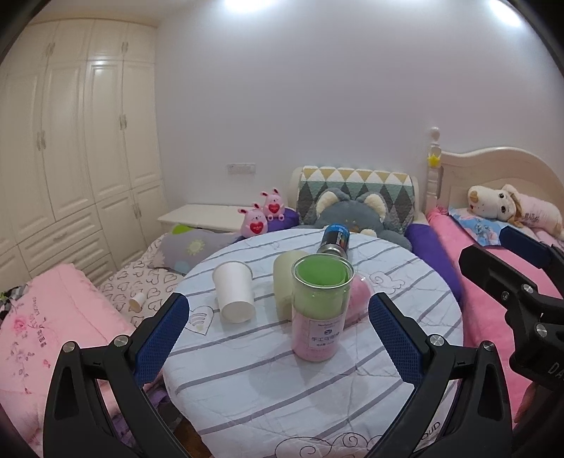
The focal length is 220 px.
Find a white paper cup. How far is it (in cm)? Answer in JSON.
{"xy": [234, 296], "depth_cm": 31.3}
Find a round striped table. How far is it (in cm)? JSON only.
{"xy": [268, 398], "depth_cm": 20.3}
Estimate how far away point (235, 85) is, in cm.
132.1
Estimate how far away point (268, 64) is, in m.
1.173
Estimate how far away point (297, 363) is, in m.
0.252
